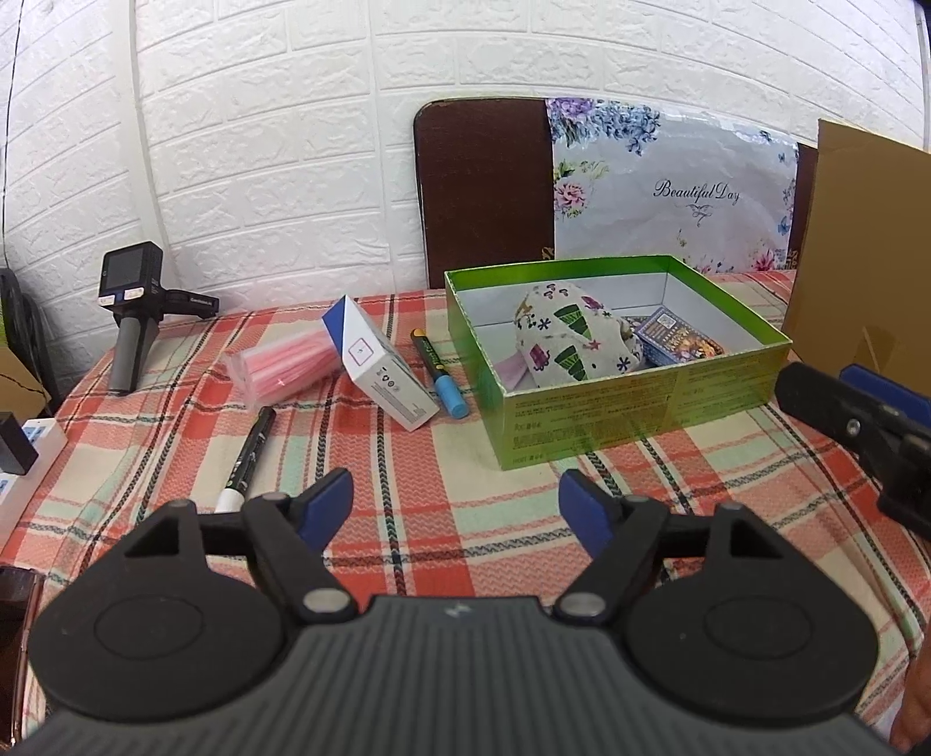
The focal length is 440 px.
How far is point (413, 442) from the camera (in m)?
0.333
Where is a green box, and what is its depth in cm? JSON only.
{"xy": [610, 407], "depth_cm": 28.5}
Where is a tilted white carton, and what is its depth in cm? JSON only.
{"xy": [379, 364], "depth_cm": 29.8}
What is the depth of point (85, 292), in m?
0.504
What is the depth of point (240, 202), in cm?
49.3
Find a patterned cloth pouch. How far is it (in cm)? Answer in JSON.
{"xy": [567, 337], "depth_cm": 34.2}
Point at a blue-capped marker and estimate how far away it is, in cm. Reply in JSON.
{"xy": [439, 372], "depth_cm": 38.2}
